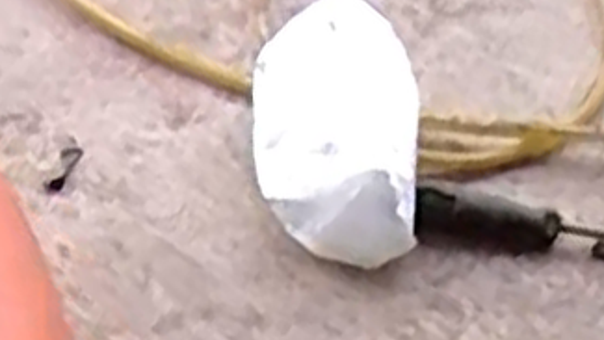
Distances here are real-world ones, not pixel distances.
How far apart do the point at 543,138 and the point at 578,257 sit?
0.104m

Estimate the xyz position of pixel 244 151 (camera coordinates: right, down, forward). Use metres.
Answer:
(-0.041, -0.013, 0.924)

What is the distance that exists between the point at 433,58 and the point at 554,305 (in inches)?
9.20

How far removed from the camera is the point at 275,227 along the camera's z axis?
86.6 centimetres

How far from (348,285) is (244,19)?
0.849 ft

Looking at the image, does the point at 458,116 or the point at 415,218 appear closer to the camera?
the point at 415,218

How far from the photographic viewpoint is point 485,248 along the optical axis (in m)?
0.862

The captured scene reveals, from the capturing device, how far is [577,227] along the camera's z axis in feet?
2.834

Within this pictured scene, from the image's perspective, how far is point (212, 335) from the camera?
0.828 meters

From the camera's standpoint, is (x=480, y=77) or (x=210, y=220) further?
(x=480, y=77)

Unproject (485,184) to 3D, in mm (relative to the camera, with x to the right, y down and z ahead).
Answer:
(128, 10, 901)

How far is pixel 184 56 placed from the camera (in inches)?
38.32

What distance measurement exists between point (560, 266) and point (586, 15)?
0.779 ft

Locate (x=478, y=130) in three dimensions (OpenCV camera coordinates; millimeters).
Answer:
(127, -28, 931)

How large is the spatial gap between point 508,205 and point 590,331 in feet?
0.331

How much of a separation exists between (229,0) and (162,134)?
14.2cm

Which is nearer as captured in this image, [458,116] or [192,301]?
[192,301]

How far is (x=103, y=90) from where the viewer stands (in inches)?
38.23

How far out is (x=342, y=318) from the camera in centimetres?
83.5

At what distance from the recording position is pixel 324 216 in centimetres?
82.8

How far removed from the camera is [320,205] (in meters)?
0.830
